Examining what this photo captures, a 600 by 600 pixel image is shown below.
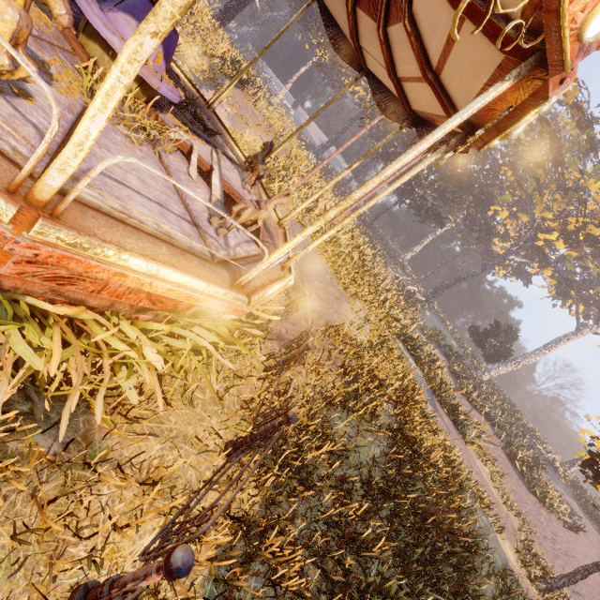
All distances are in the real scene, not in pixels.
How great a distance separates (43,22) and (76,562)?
216 inches

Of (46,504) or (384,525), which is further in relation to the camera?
(384,525)

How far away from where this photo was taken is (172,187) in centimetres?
375

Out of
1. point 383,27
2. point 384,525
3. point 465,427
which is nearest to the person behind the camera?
point 383,27

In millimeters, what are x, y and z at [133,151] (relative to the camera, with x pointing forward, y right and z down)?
(3480, -1931, -1724)

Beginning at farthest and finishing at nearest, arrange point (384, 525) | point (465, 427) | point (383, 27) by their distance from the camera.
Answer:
point (465, 427) > point (384, 525) > point (383, 27)

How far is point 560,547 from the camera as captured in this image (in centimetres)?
1294

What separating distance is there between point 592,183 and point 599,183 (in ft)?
1.68

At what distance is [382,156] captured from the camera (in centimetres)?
4388

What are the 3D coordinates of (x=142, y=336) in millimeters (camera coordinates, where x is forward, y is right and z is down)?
(3229, -1690, 388)

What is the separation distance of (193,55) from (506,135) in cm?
2074

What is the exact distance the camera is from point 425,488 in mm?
6395

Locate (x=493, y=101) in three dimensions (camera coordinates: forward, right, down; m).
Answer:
(3.42, 2.21, -2.26)

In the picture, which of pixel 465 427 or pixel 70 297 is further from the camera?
pixel 465 427

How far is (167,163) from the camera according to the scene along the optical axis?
3988mm

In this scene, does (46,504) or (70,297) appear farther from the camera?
(70,297)

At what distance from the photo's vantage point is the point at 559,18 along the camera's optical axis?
190cm

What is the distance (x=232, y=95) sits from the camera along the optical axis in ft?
66.0

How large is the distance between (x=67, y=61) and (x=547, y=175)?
39791 millimetres

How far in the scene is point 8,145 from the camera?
205cm

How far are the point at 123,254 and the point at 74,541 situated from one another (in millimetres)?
2321

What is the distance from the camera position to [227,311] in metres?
3.23

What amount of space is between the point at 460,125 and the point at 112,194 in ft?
14.8
